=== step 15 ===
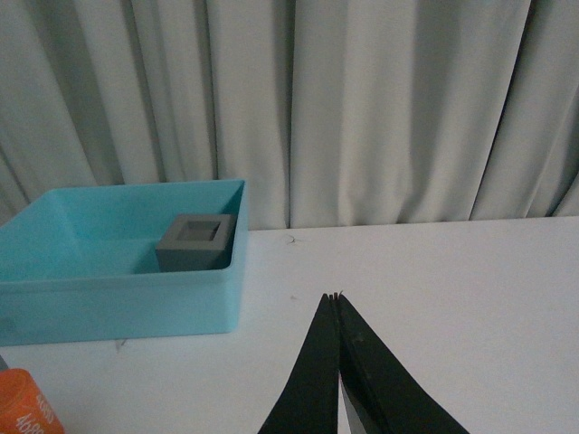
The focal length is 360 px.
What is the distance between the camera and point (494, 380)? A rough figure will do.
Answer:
15 inches
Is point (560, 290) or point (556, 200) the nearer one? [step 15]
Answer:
point (560, 290)
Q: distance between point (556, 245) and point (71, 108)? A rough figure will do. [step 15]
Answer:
30 inches
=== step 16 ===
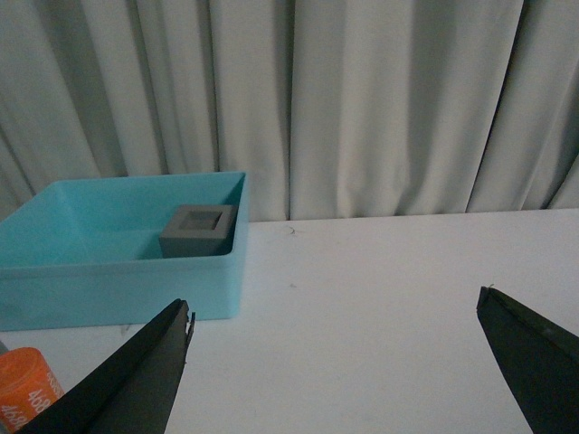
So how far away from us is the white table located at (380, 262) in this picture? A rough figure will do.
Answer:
21 inches
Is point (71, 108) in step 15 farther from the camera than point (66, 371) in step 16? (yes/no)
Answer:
yes
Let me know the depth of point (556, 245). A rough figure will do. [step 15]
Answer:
22 inches
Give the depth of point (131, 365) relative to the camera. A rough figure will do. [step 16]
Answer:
3 inches
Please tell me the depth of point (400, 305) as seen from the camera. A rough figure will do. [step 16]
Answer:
18 inches
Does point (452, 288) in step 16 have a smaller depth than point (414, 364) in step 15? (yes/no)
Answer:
no
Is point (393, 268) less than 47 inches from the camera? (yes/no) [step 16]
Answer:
yes
